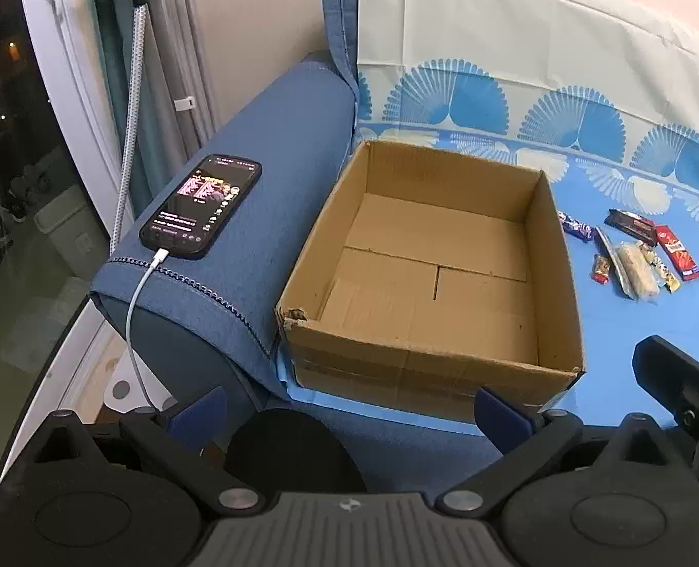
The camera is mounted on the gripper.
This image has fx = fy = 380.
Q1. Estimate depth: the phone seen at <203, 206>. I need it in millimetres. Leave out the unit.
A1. 369

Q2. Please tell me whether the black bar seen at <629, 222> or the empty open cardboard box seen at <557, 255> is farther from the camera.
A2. black bar

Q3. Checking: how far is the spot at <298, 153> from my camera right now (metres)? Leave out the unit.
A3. 0.501

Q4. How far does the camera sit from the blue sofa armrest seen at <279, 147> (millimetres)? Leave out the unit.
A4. 488

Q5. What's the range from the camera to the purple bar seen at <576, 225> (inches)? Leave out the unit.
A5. 22.7

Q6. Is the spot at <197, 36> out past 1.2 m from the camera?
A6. no

